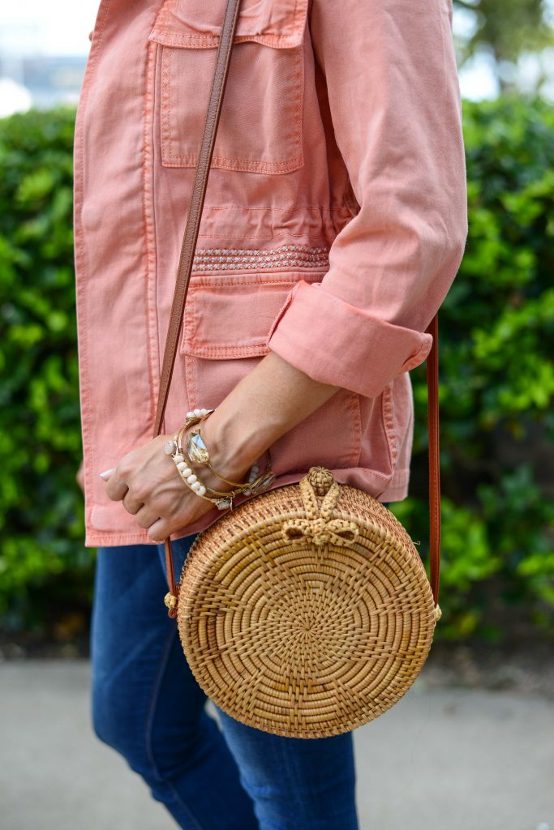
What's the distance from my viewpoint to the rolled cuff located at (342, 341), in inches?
38.1in.
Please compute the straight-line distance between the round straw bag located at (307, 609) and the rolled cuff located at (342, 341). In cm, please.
21.0cm.
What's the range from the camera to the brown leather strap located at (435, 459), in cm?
113.8cm.
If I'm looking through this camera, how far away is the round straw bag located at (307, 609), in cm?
99.8cm.
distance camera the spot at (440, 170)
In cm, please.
96.9cm.
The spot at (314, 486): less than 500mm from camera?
No.
